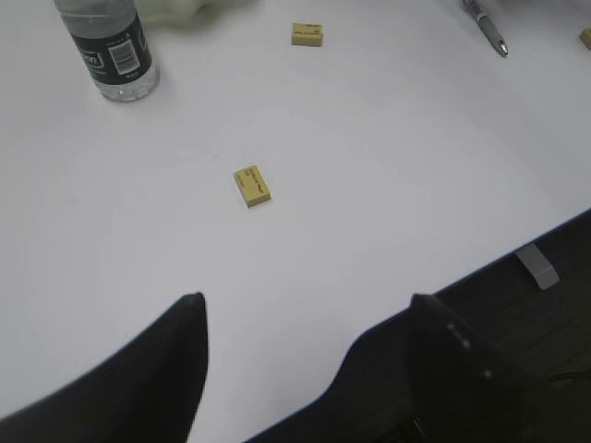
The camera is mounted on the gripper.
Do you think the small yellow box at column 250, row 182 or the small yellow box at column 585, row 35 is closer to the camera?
The small yellow box at column 250, row 182 is in front.
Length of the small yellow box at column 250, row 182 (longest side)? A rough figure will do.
3 cm, roughly.
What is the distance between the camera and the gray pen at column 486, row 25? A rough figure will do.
Approximately 50 cm.
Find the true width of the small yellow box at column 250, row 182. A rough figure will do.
2 cm or so.
